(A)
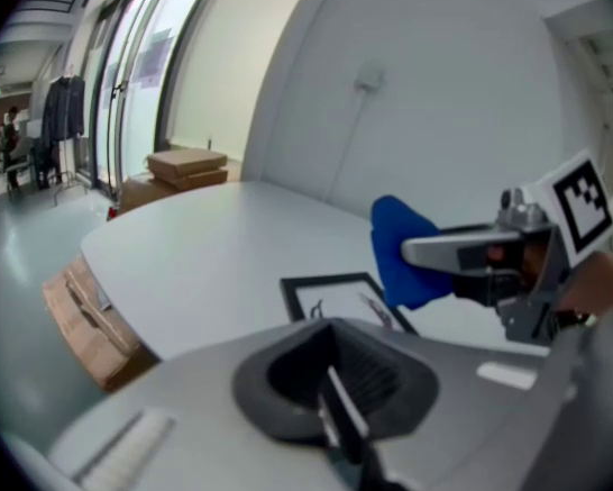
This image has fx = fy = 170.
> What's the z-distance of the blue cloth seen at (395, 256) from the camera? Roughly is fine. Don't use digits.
One hundred forty-nine millimetres
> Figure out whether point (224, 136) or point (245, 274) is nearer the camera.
Point (245, 274)
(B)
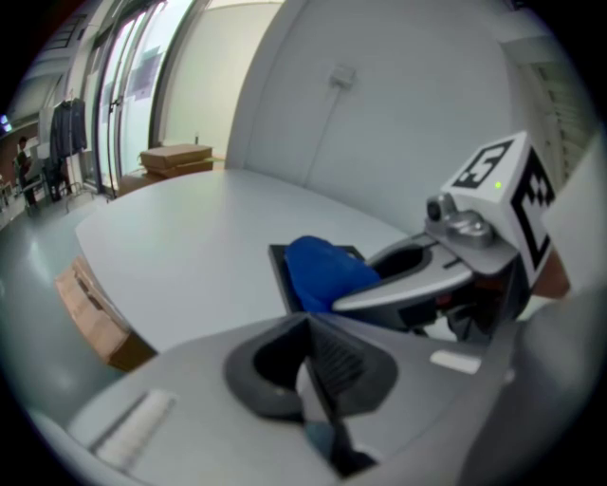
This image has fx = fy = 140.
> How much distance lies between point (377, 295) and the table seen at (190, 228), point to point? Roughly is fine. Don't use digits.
Two hundred thirty-seven millimetres
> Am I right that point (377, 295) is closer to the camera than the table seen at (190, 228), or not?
Yes
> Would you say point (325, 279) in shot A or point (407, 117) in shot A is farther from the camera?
Point (407, 117) in shot A
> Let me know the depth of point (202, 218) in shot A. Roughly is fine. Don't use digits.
Three hundred sixteen millimetres
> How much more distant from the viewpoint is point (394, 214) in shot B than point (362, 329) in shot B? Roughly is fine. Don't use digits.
Five hundred thirty-eight millimetres
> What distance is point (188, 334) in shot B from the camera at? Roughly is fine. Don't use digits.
Eighty-one millimetres
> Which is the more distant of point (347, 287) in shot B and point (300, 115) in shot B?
Point (300, 115) in shot B
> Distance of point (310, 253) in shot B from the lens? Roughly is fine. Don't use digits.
One hundred twenty-nine millimetres
